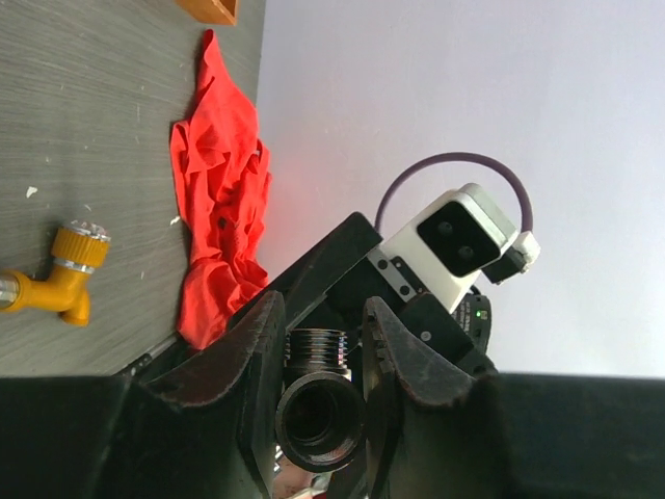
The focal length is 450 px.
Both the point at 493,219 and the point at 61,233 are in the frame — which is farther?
the point at 61,233

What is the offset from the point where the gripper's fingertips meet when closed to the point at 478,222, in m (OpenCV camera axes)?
(0.083, -0.033, 0.094)

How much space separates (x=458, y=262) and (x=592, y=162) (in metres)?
0.645

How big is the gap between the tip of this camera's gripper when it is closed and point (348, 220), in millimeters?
103

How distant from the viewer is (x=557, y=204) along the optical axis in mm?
786

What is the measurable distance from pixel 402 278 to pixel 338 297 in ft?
0.129

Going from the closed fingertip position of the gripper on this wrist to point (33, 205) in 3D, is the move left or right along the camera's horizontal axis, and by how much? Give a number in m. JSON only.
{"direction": "left", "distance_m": 0.211}

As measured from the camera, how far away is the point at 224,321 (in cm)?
65.8

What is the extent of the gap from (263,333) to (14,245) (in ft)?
0.938

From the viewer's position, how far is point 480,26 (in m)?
0.750

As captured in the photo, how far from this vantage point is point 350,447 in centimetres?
12.3

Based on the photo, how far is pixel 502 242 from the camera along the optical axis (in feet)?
0.794

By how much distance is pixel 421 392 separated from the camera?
70 mm

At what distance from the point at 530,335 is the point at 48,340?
2.509ft

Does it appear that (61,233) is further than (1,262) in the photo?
Yes

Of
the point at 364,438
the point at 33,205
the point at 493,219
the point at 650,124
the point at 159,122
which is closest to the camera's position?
the point at 364,438

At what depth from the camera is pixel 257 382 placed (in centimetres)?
8.5

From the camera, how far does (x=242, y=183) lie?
0.669 metres

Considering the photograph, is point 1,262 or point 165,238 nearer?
point 1,262

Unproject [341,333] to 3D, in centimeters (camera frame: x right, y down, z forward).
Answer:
(0.3, 2.6, 13.9)

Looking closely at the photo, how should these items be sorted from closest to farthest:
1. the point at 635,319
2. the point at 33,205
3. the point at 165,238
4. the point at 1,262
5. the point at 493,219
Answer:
the point at 493,219
the point at 1,262
the point at 33,205
the point at 165,238
the point at 635,319

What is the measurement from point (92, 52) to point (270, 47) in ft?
1.577

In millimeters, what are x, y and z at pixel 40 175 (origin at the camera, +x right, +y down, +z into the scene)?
(-212, -54, 320)

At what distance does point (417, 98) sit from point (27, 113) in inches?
24.36

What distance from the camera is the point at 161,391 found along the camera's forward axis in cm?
7.1

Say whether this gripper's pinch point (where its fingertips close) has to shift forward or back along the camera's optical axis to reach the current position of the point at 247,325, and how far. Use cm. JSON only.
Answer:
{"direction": "back", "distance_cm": 3.9}

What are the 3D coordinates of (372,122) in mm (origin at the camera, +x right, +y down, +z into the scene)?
(70, -224, 794)
